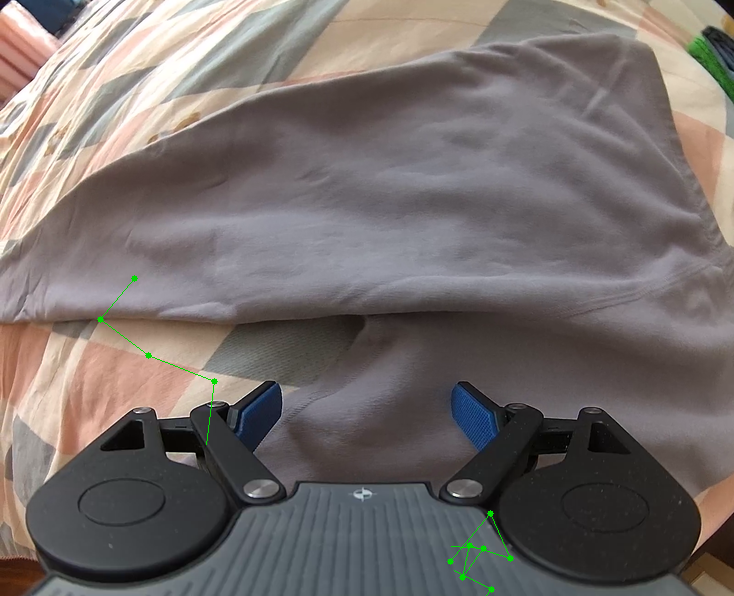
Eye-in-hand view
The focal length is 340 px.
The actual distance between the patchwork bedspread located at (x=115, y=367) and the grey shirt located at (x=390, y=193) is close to 22.5 centimeters.
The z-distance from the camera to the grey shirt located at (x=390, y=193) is 18.5 centimeters.
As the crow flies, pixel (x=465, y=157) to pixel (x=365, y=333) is 11.6 centimeters.
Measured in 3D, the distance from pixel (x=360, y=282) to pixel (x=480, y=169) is 9.5 centimeters.
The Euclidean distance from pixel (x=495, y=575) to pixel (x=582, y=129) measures 22.7 centimeters.
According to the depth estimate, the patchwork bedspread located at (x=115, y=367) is 20.4 centimeters from the camera.
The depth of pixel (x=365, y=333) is 16.9 centimeters.
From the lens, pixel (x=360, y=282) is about 16.4 centimeters away.
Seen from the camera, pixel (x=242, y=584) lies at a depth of 3.6 centimeters.
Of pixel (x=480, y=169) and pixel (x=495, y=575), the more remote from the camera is pixel (x=480, y=169).
